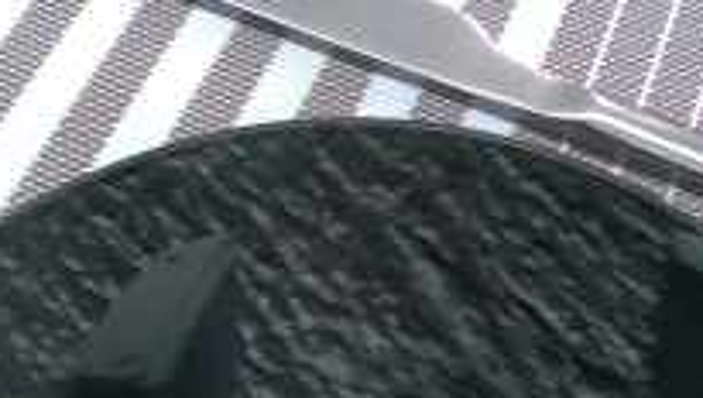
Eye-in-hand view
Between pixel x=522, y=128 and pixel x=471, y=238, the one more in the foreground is pixel x=471, y=238.
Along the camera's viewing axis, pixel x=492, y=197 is 13.9 centimetres out.
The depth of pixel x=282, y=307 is 13.4 centimetres.
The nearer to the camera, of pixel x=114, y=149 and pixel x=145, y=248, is pixel x=145, y=248.
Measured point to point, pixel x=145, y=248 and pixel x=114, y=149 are 3.7 centimetres apart.
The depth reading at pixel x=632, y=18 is 18.2 centimetres.
